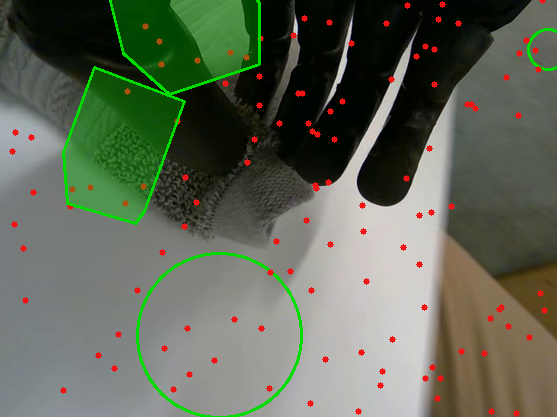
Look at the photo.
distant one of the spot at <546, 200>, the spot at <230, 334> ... the spot at <546, 200>
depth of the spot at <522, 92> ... 62.9cm
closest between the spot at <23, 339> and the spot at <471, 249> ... the spot at <23, 339>
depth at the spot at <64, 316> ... 12.4cm
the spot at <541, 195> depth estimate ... 73.8cm
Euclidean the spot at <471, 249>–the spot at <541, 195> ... 23.7cm
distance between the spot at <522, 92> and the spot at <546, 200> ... 26.4cm
